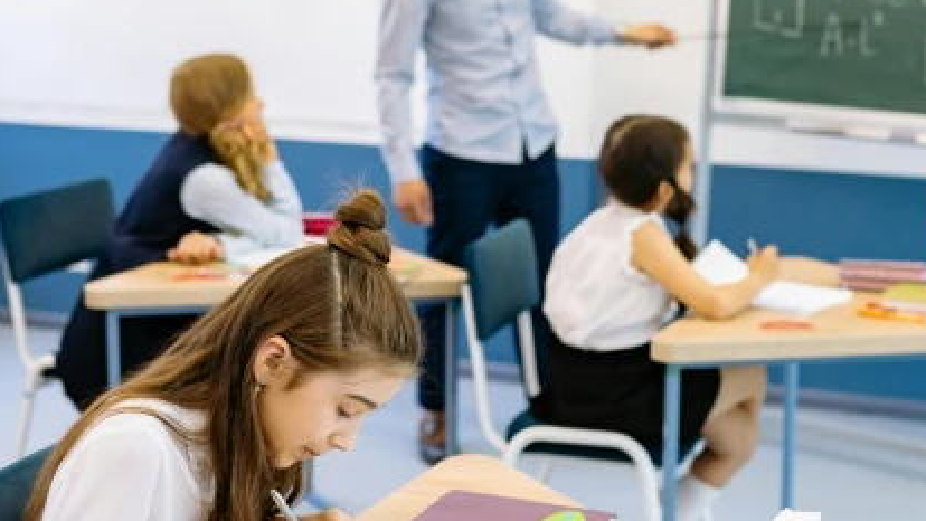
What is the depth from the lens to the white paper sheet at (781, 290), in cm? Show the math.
Edge pixels: (698, 252), (838, 305)
Real size across the line of sight ≈ 28.4 cm
Size in pixels = √((838 - 698)² + (305 - 252)²) = 150 px
Focal length ≈ 1670 px
Depth = focal length × real size / size in pixels = 1670 × 28.4 / 150 = 316.2 cm
